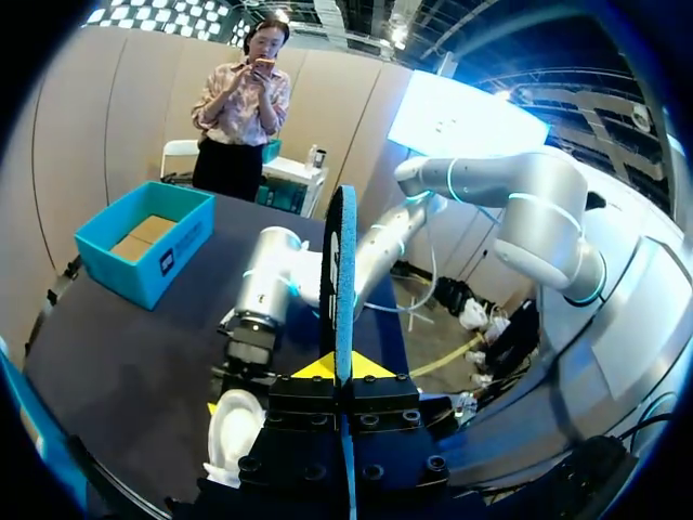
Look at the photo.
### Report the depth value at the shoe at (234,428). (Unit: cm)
23.5 cm

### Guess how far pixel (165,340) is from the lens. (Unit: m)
0.354 m

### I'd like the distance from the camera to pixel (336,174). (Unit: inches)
80.5 in

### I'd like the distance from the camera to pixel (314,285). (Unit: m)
0.398 m

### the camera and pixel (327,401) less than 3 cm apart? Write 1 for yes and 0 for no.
0

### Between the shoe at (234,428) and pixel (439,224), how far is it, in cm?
225.2 cm

